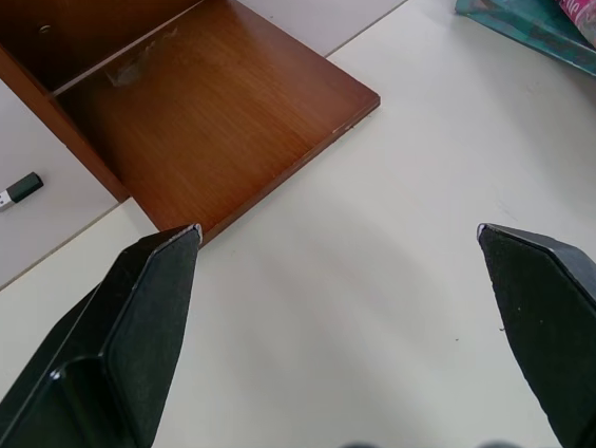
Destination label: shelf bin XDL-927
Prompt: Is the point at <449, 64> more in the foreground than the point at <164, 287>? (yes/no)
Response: no

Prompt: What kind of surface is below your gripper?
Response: A plain white tabletop

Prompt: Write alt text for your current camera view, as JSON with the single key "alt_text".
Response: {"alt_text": "Two dark gripper fingers above a white surface, with a brown wooden piece at the upper left and a teal item at the upper right."}

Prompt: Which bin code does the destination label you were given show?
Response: The destination label shows bin code XDL-927.

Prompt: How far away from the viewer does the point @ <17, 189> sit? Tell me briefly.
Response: Estimated at 28.5 centimetres.

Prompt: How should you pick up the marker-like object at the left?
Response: Grip it gently across its barrel

